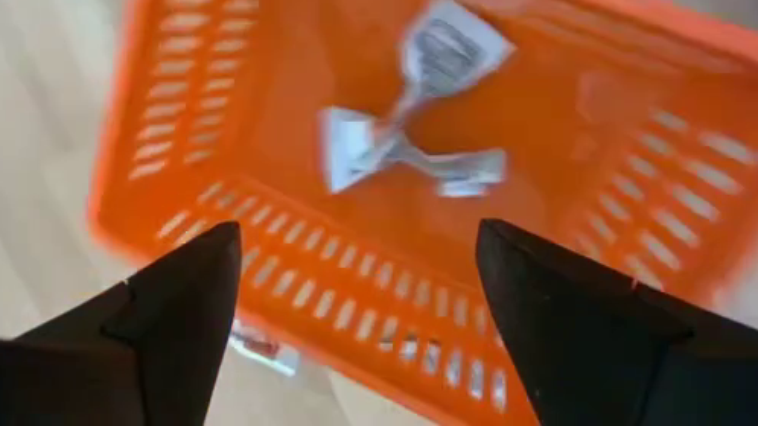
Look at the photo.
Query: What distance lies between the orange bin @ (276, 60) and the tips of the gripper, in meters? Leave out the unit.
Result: 0.086
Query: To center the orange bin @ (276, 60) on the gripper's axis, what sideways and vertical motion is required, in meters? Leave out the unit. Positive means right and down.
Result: -0.022, -0.026
